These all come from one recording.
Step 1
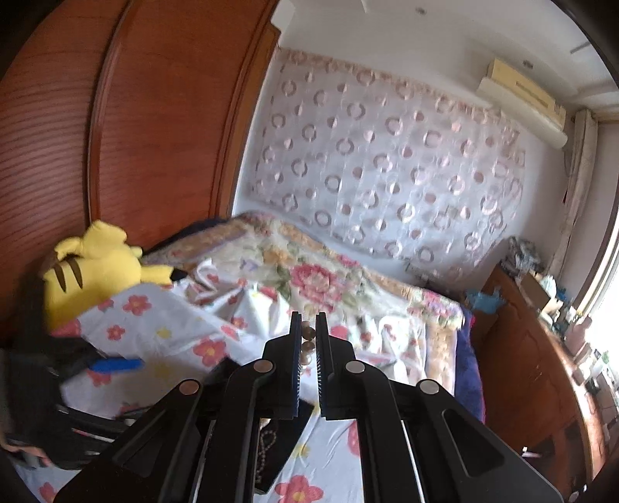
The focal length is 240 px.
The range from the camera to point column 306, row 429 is 0.3 metres.
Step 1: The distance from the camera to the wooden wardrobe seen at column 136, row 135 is 0.6 metres.
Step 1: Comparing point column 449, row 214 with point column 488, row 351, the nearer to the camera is point column 488, row 351.
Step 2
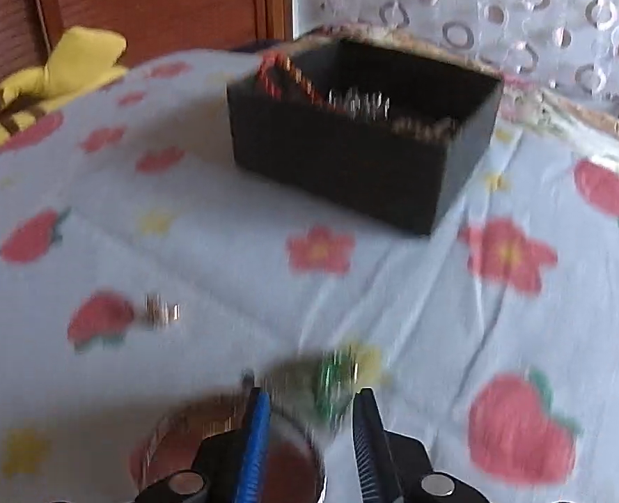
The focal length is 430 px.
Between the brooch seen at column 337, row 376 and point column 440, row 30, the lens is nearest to the brooch seen at column 337, row 376.
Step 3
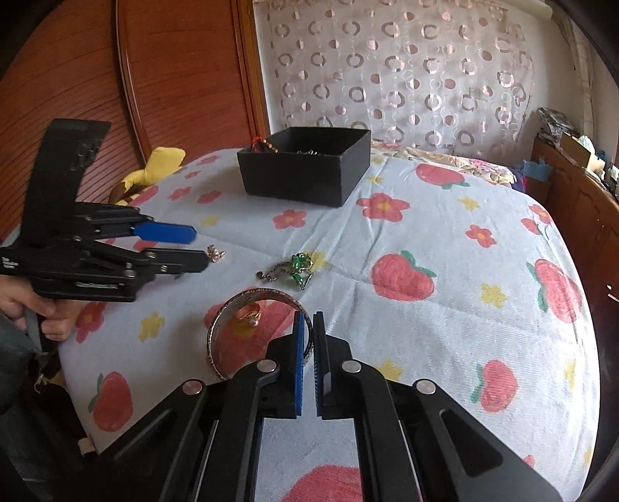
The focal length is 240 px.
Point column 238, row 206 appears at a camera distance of 0.3 metres.
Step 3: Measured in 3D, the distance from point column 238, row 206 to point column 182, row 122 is 0.9 metres.
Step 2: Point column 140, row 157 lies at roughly 0.3 metres from the camera.
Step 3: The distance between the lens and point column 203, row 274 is 0.2 metres.
